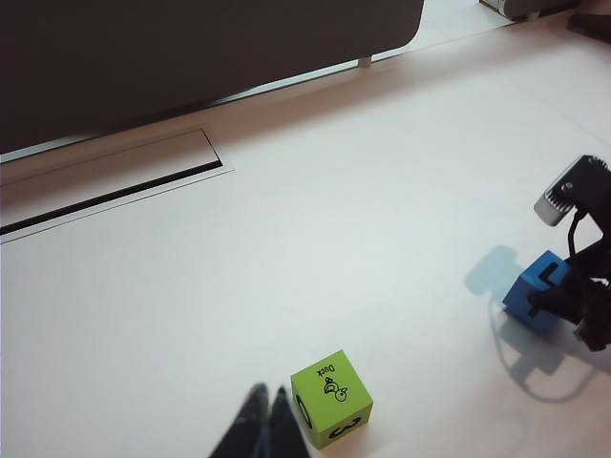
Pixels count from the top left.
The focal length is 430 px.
Please tell me the depth of the surface at (266, 50) as seen from the camera. I need it in metres. Reply in plain English.

I'd say 0.653 meters.

Looking at this photo, what's the depth of the blue block seen at (537, 289) in metres? Reply in plain English.

Estimated at 0.414 meters.

Say which is more distant from the camera: the surface at (145, 27) or the surface at (422, 420). Reply in plain English.

The surface at (145, 27) is further.

I want to know how far the surface at (411, 46) is from the camera. I need it in metres. Reply in plain English.

The depth is 0.834 meters.

Say the depth of the surface at (49, 407). I need it in metres. Reply in plain English.

Somewhere near 0.396 meters.

Less than 0.9 meters from the camera: is that where the surface at (115, 362) is?

yes

